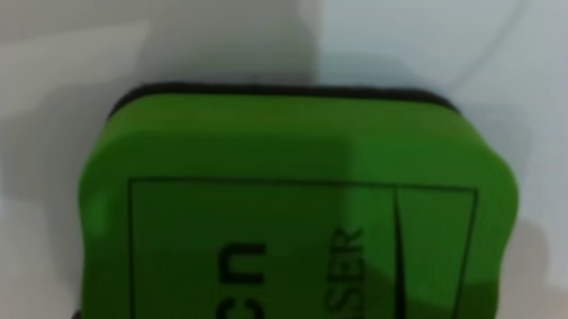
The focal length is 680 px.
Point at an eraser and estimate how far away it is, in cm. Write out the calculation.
Location: (298, 266)
Edges: (84, 260), (502, 260)
Apparent size = 502 - 84 = 418 px
True size ≈ 5.3 cm
Depth = focal length × true size / apparent size = 680 × 5.3 / 418 = 8.6 cm
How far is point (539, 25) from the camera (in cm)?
9.6
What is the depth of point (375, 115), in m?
0.089
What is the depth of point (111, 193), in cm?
8.4
